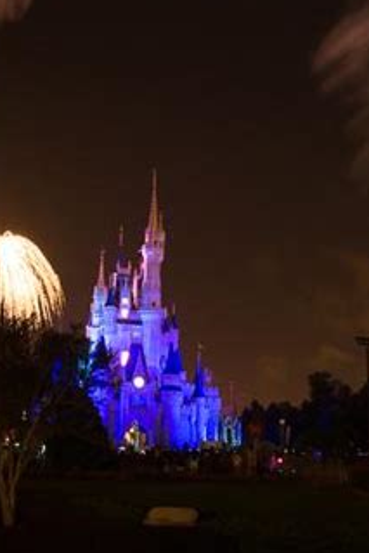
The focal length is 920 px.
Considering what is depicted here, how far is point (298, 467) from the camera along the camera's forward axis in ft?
252

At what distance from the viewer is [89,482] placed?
53.1m

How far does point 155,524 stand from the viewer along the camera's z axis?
30.2 metres

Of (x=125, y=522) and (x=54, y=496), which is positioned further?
(x=54, y=496)

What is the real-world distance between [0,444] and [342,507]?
52.6ft

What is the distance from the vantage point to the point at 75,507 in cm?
3796

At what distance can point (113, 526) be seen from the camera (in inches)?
1149

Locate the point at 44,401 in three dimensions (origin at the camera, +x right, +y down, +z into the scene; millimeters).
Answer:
(-5536, 4901, 36389)

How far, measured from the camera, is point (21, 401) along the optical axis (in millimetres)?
35530

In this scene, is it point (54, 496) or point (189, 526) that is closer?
point (189, 526)

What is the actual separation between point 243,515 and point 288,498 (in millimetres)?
8827

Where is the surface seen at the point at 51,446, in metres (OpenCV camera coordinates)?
(-8.80, 11.13, 61.00)

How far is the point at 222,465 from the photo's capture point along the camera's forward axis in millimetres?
71656

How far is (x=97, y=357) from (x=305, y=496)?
1243 cm

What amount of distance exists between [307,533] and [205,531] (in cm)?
557

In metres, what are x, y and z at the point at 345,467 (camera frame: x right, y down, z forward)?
(10.72, 12.69, 63.16)

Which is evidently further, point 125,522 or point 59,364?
point 59,364

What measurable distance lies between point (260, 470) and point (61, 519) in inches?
1631

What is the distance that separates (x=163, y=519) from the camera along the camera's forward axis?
31.5m

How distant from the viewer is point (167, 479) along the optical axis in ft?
190

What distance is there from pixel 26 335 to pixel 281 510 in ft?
43.1
